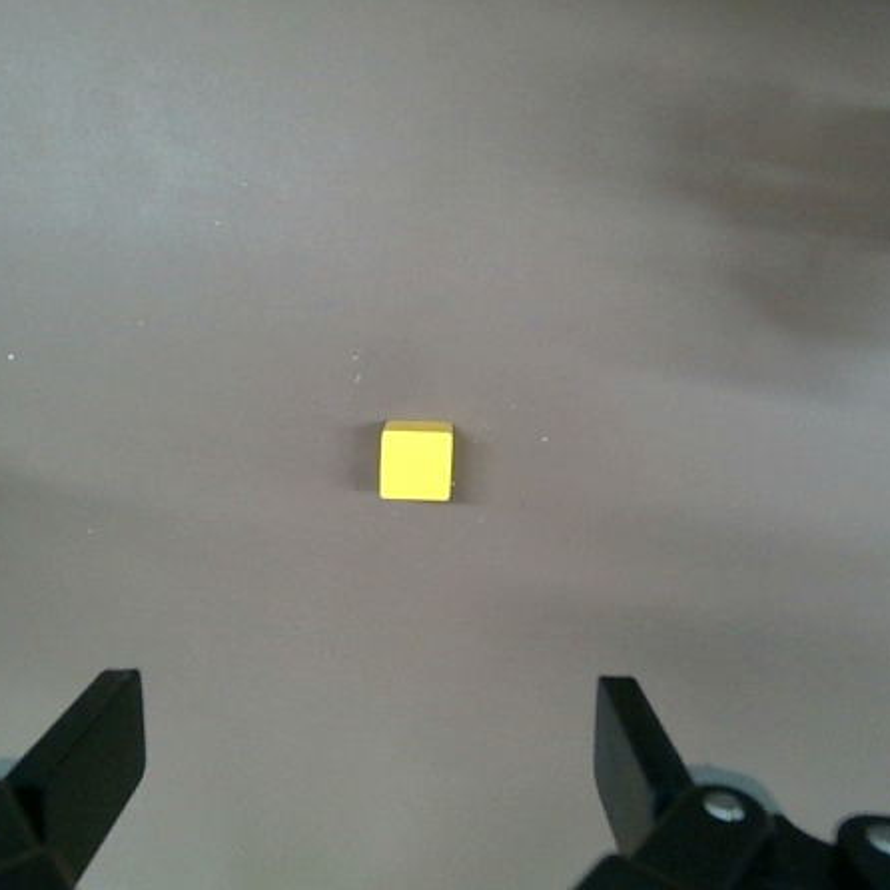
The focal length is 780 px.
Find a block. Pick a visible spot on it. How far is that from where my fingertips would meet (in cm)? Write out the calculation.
Where the fingertips would meet: pixel (377, 695), depth ≈ 16.4 cm
Block: pixel (418, 463), depth ≈ 53.8 cm
Forward = object depth - fingertip depth = 53.8 - 16.4 = 37.4 cm
Right of the fingertips ≈ 0.4 cm
Down from the fingertips ≈ -2.5 cm
Distance = √(forward² + right² + down²) = √(37.4² + 0.4² + (-2.5)²) = 37.5 cm
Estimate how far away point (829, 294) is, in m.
0.561
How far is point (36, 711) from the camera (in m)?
0.622
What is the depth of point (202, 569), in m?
0.601
